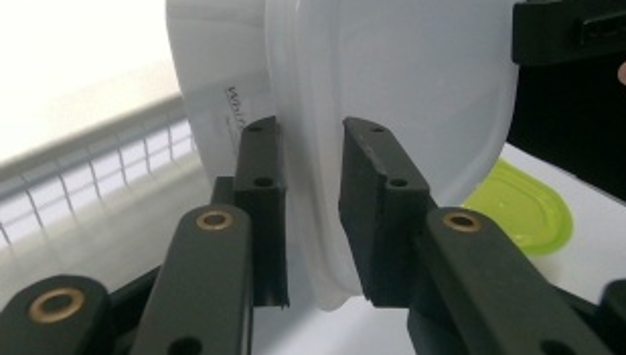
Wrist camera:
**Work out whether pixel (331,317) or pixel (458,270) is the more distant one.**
Between pixel (331,317) and pixel (458,270), the one lying at greater depth is pixel (331,317).

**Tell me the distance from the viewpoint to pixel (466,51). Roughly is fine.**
The estimated depth of pixel (466,51) from the camera is 175 mm.

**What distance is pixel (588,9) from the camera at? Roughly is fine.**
The estimated depth of pixel (588,9) from the camera is 160 mm.

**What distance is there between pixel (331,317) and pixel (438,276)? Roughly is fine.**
Pixel (438,276) lies at a distance from pixel (331,317) of about 289 mm.

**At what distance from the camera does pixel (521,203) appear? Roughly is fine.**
The scene depth at pixel (521,203) is 377 mm.

